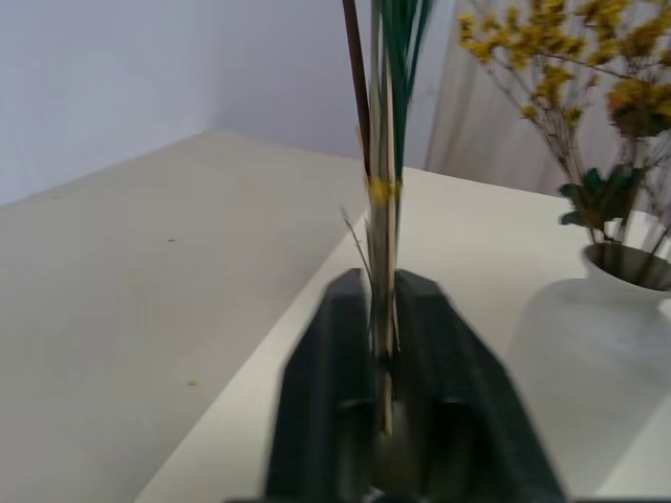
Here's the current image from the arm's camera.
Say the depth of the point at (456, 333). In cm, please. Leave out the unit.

7.3

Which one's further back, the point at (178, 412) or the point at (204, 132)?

point at (204, 132)

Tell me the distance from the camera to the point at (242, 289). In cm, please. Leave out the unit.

38.5

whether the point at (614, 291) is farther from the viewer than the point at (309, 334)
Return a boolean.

True

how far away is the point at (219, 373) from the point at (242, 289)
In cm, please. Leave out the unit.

10.1

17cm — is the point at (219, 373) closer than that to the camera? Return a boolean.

False

